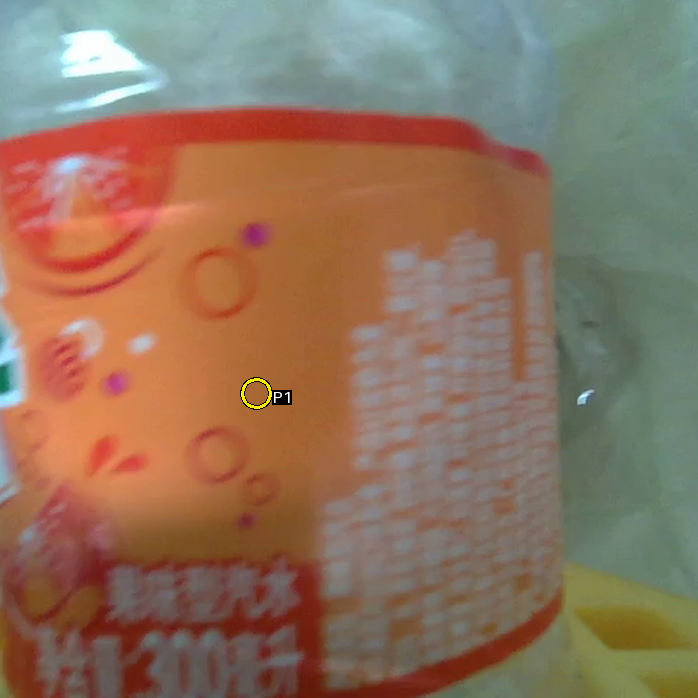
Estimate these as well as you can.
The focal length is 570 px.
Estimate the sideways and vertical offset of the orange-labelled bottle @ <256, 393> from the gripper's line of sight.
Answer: left by 0.4 cm and up by 4.8 cm
